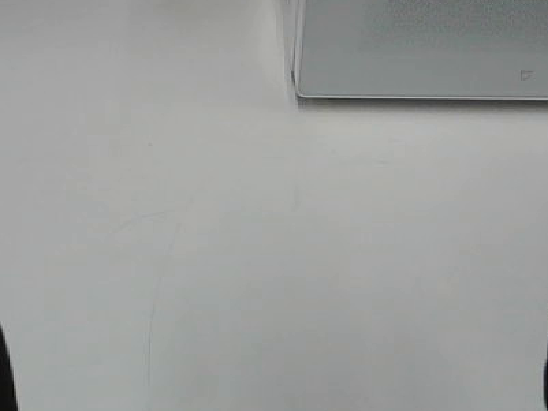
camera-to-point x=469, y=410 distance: 15 inches
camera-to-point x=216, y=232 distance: 18 inches
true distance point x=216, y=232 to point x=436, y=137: 8 inches
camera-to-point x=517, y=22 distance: 19 inches
